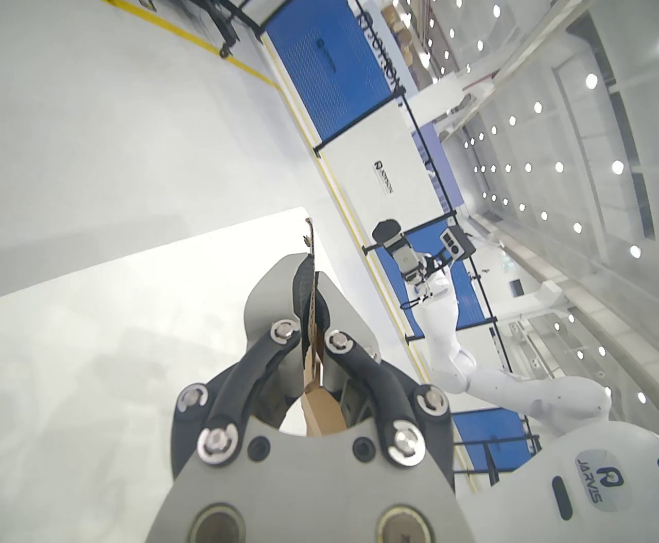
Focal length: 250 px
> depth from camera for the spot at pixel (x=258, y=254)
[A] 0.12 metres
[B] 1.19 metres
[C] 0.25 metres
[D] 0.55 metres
D
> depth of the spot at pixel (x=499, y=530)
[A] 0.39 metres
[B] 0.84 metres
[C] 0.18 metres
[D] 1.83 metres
A
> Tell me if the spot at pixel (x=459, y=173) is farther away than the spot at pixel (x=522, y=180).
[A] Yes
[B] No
A
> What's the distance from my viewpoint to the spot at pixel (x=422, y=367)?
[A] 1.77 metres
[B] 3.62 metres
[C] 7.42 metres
B
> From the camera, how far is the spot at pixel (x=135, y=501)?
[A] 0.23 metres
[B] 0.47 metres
A
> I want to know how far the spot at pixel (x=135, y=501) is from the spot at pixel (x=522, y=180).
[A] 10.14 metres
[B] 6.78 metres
B
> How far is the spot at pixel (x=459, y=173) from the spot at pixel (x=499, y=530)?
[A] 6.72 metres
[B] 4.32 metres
A
